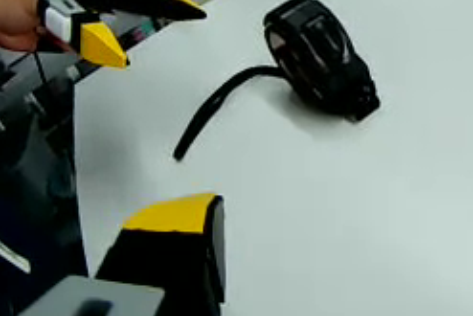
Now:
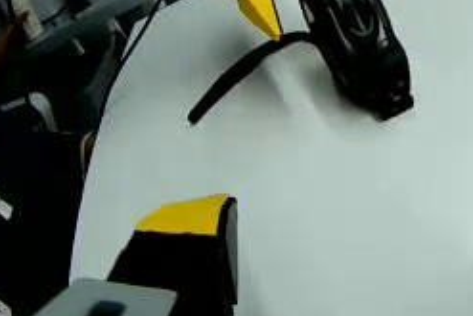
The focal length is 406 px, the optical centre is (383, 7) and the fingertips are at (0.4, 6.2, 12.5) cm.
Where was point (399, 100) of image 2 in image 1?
[369, 101]
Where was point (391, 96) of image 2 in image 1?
[361, 99]
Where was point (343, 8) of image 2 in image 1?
[315, 32]
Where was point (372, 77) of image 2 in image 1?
[342, 87]
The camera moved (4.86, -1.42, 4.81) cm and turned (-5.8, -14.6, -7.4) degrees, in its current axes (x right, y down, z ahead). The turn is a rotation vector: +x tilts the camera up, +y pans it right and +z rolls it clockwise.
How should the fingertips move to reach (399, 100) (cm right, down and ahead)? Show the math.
In image 1: (369, 101)
Lens distortion: small
Corrected for the turn = (369, 101) rotated by (5.8, 14.6, 7.4) degrees = (463, 64)
Parallax in x = 463 - 399 = 64 px
Pixels from centre = 463 - 383 = 80 px
Depth = (focal length · move right - pixels from centre · move ahead) / parallax = (406 · 4.86 - 80 · 4.81) / 64 = (1973.16 - 384.8) / 64 = 1588.36 / 64 = 24.8 cm
Right of the camera = (x - centre x) · depth / focal length = (399 - 383) · 24.8 / 406 = 1.0 cm
Down from the camera = (y - centre y) · depth / focal length = (100 - 7) · 24.8 / 406 = 5.7 cm
From the fingertips = (right, down, depth) - fingertips = (1.0, 5.7, 24.8) - (0.4, 6.2, 12.5) = (0.6, -0.5, 12.3) cm
Would closing now pinch that exact spot? no
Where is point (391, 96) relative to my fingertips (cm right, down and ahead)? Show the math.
In image 1: (361, 99)
Lens distortion: small
Corrected for the turn = (361, 99) rotated by (5.8, 14.6, 7.4) degrees = (456, 61)
Parallax in x = 456 - 391 = 65 px
Pixels from centre = 456 - 383 = 73 px
Depth = (focal length · move right - pixels from centre · move ahead) / parallax = (406 · 4.86 - 73 · 4.81) / 65 = (1973.16 - 351.13) / 65 = 1622.03 / 65 = 25.0 cm
Right of the camera = (x - centre x) · depth / focal length = (391 - 383) · 25.0 / 406 = 0.5 cm
Down from the camera = (y - centre y) · depth / focal length = (96 - 7) · 25.0 / 406 = 5.5 cm
From the fingertips = (right, down, depth) - fingertips = (0.5, 5.5, 25.0) - (0.4, 6.2, 12.5) = (0.1, -0.7, 12.5) cm
Would closing now pinch that exact spot? no
